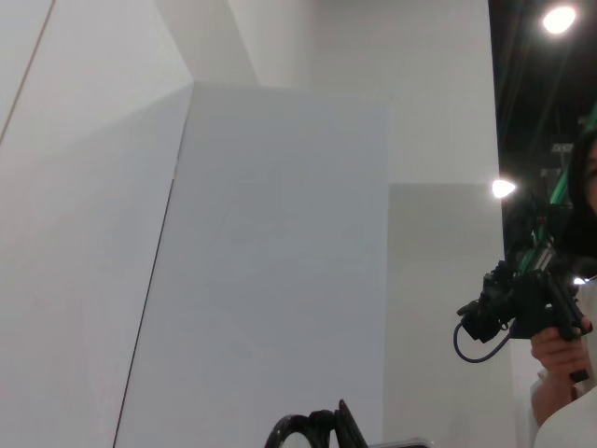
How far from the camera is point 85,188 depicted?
75.5 cm

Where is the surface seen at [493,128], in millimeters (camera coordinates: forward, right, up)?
(2155, 759, 370)

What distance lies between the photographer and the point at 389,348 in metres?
1.89

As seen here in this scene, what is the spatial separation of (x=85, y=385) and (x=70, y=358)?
0.06 m

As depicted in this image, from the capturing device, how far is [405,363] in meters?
1.86

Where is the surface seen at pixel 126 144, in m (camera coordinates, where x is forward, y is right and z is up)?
(0.867, -0.252, 0.125)

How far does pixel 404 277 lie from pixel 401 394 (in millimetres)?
403

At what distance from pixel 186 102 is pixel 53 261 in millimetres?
511

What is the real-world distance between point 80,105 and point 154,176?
0.24m

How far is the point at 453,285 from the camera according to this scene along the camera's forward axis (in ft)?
6.35

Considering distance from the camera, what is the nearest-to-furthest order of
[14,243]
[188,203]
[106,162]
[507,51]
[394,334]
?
[14,243]
[106,162]
[188,203]
[394,334]
[507,51]

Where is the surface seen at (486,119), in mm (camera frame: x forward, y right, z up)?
(2180, 739, 407)

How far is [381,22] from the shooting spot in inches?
101.07

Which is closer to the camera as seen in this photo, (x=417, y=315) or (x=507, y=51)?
(x=417, y=315)

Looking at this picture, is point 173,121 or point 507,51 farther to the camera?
point 507,51

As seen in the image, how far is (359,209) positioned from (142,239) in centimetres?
37.4

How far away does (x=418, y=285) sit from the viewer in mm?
1970

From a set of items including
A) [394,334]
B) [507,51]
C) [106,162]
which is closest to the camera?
[106,162]

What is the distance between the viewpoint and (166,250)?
0.98 m

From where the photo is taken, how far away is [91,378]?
777mm

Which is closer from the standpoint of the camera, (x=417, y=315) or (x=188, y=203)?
(x=188, y=203)

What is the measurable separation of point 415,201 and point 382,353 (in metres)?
1.31

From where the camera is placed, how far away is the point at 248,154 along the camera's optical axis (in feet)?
3.49
